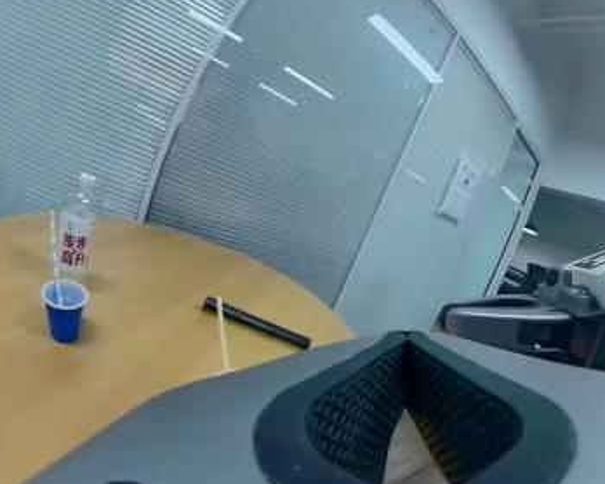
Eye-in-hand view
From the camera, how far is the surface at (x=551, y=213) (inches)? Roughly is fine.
Roughly 119 inches
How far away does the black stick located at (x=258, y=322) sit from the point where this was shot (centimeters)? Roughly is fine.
Roughly 65 centimeters
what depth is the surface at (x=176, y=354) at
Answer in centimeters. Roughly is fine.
Roughly 50 centimeters
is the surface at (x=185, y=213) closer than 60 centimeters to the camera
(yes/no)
No
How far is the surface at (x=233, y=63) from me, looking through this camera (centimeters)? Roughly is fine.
Roughly 97 centimeters
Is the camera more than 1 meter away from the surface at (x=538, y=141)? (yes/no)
Yes
